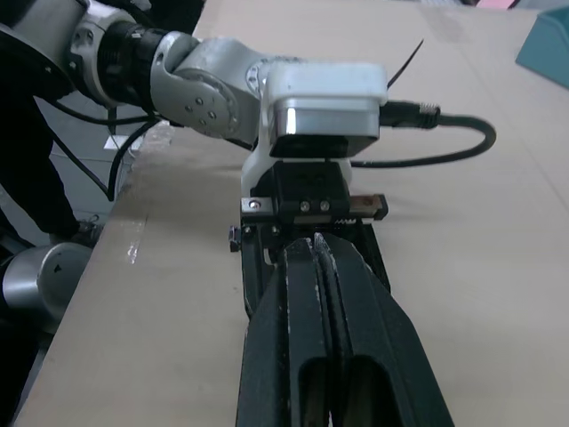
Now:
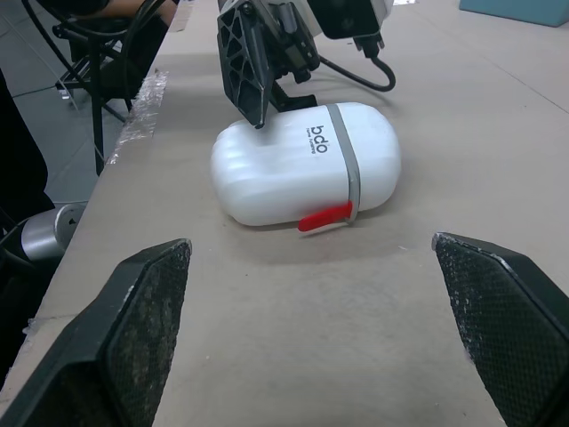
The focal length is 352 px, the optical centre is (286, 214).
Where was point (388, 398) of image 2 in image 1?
out of view
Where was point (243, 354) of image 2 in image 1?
out of view
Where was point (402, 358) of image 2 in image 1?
out of view
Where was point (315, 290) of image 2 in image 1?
out of view
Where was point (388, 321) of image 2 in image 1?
out of view
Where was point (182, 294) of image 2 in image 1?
on the gripper
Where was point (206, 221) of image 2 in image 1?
[194, 389]
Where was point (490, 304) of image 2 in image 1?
on the gripper
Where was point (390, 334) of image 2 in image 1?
out of view
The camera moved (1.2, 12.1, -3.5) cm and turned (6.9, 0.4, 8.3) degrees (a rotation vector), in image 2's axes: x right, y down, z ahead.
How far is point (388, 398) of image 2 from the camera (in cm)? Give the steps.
In image 1: out of view, so can't triangulate
Depth ≈ 13.3 cm
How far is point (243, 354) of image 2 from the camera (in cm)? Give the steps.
In image 1: out of view, so can't triangulate
Depth ≈ 14.8 cm
